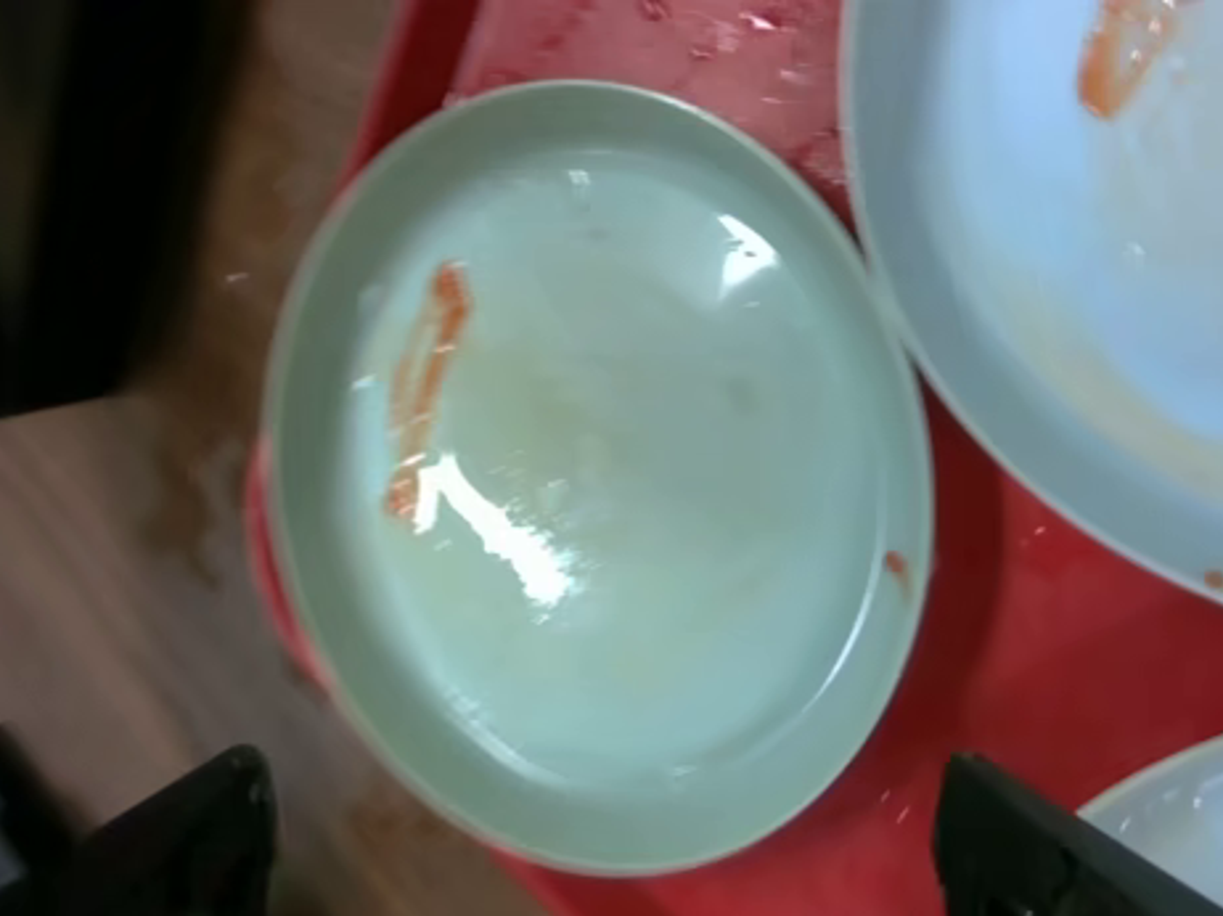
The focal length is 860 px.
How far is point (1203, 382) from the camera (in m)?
0.149
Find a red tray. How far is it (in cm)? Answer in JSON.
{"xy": [1084, 671], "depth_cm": 16.7}
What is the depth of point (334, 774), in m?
0.288
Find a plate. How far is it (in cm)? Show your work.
Position in the image: (602, 514)
Opposite edges: (570, 84), (629, 871)
Size in pixels = √((629 - 570)² + (871 - 84)²) = 789 px
True size ≈ 18.5 cm
Distance = focal length · true size / size in pixels = 860 · 18.5 / 789 = 20.2 cm
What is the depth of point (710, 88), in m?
0.192
